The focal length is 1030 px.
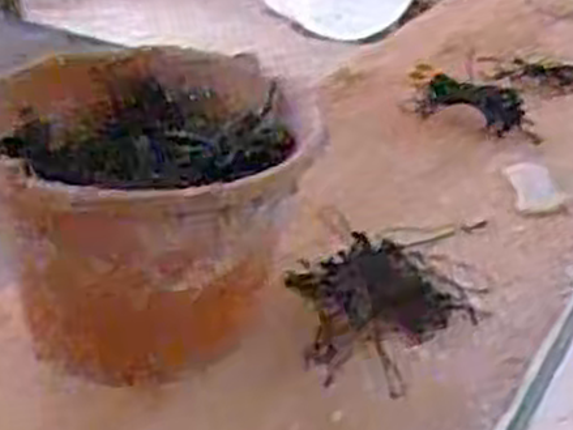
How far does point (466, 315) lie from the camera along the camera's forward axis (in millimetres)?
964

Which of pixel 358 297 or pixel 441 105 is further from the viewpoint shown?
pixel 441 105

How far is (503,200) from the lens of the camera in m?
1.141

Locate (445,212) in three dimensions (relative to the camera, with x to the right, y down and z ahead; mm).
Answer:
(173, -2, 1111)

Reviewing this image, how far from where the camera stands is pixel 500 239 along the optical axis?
3.546 feet

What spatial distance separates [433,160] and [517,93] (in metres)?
0.244

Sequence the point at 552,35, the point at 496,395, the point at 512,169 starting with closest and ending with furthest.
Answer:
1. the point at 496,395
2. the point at 512,169
3. the point at 552,35

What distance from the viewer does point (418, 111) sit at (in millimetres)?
1354

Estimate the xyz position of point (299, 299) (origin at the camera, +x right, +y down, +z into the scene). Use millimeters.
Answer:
(15, 74, 947)

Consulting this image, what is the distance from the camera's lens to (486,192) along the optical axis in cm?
115.4

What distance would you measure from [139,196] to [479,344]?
1.132 ft

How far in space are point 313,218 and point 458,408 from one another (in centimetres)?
27.8

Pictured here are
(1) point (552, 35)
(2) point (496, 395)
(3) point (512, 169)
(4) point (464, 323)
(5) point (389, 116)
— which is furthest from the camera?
(1) point (552, 35)

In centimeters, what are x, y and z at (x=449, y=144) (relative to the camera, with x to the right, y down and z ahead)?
(20.2, -8.6, 126.3)

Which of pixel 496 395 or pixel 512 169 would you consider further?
pixel 512 169

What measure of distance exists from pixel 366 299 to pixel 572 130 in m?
0.497

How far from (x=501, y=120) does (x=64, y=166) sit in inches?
25.14

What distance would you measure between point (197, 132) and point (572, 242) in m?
0.426

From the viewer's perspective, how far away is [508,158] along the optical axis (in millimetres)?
1230

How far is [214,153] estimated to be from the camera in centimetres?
91.5

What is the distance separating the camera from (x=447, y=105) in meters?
1.346

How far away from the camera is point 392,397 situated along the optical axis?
0.861m

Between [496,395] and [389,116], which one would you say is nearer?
[496,395]
